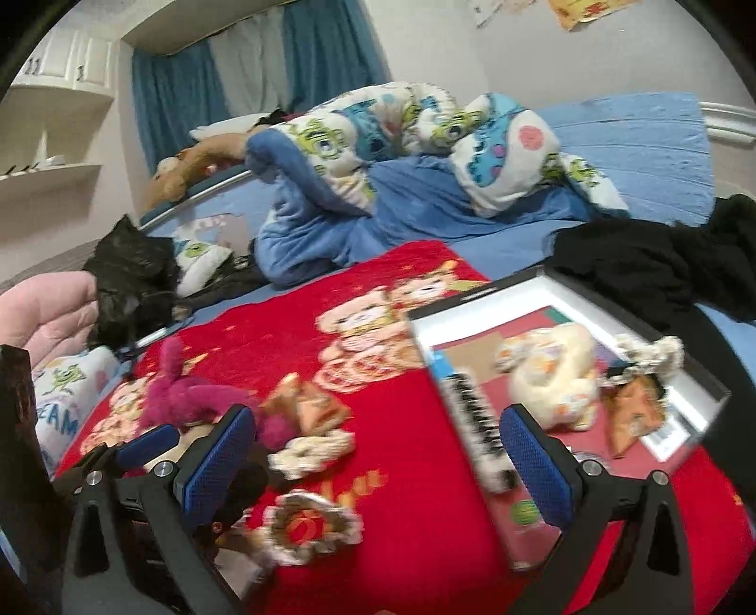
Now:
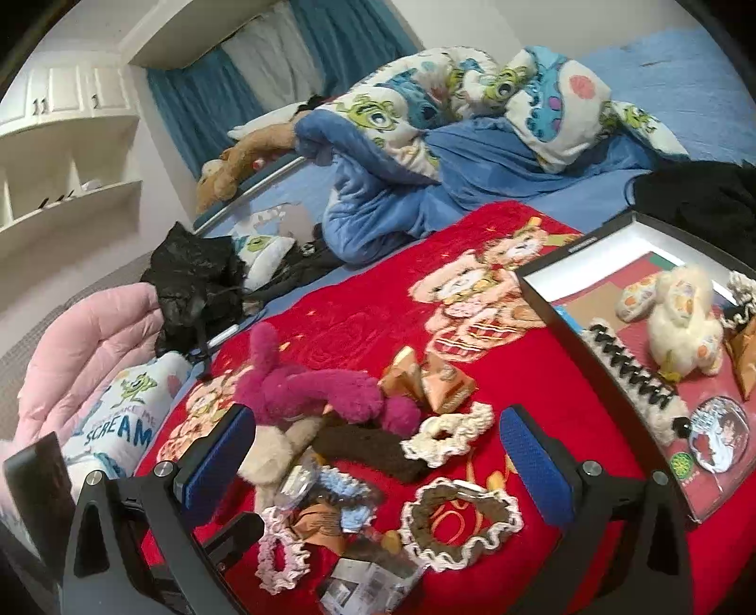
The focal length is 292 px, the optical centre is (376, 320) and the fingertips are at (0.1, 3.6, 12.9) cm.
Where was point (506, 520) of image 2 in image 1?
[343, 532]
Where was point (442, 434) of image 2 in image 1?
[305, 453]
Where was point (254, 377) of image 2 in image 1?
[162, 384]
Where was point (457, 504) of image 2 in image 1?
[307, 513]
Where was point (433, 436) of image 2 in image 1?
[297, 453]
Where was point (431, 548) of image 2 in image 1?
[285, 545]
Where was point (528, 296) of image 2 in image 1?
[415, 338]
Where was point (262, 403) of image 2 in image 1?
[167, 407]
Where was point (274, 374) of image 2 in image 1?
[178, 383]
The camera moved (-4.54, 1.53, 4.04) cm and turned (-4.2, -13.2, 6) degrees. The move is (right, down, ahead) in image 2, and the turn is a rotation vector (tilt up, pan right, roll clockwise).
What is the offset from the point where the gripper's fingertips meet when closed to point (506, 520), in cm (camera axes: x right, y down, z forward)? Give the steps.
In image 1: (343, 532)
Lens distortion: too large to triangulate
Estimated depth ≈ 12.8 cm
Right of the camera ≈ 7.6 cm
Down from the camera ≈ 11.6 cm
From the fingertips = (right, down, depth) - fingertips = (7.6, 11.6, 12.8) - (0.1, 3.6, 12.9) = (7.5, 8.0, -0.1) cm
If I closed now, would that point be between the fingertips? no
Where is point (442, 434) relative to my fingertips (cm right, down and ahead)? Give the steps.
In image 1: (305, 453)
Lens distortion: too large to triangulate
Estimated depth ≈ 20.6 cm
Right of the camera ≈ 5.1 cm
Down from the camera ≈ 8.7 cm
From the fingertips = (right, down, depth) - fingertips = (5.1, 8.7, 20.6) - (0.1, 3.6, 12.9) = (5.0, 5.1, 7.7) cm
If I closed now, would that point be between the fingertips? no
